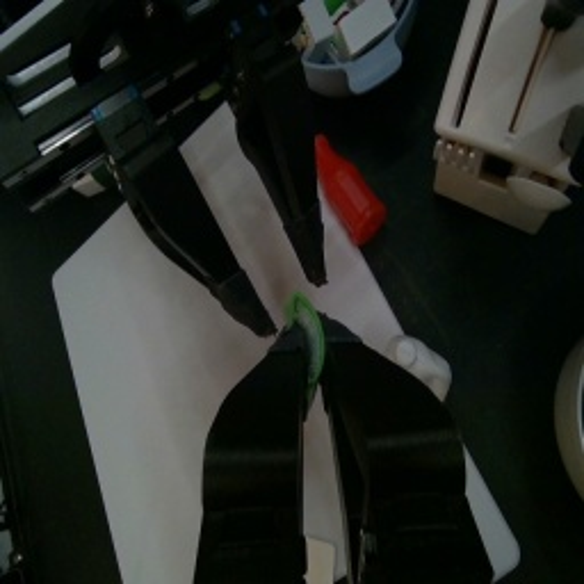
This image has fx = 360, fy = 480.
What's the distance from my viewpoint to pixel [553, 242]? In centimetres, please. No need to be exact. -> about 27 centimetres
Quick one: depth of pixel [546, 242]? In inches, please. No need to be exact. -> about 11 inches
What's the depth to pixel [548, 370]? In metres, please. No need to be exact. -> about 0.26 metres
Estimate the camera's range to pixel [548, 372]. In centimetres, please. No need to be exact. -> about 26 centimetres
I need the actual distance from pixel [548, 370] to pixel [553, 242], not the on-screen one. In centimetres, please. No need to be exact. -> about 7 centimetres
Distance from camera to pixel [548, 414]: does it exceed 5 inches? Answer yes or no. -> yes
